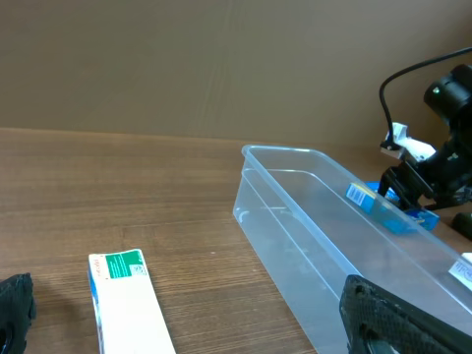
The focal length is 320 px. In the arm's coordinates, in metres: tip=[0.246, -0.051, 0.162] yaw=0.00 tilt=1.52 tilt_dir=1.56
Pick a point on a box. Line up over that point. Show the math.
Box: pixel (321, 241)
Spot straight below the gripper: below the image
Offset right in the image ≈ 0.125 m
Offset up in the image ≈ 0.145 m
Image right, in the arm's axes = (cos(yaw), sin(yaw)) = (cos(0.00), sin(0.00)) = (1.000, 0.000)
Image up, in the arm's axes = (-sin(yaw), cos(yaw)) = (0.000, 1.000)
Move = offset right · image right + offset up · image up = 0.125 · (1.000, 0.000) + 0.145 · (0.000, 1.000) = (0.125, 0.145) m
Goal = tip + move = (0.246, -0.051) + (0.125, 0.145) = (0.371, 0.094) m
Length of the move = √(0.125² + 0.145²) = 0.191 m
Lined up already (within 0.02 m)? 0.191 ≥ 0.02, so no
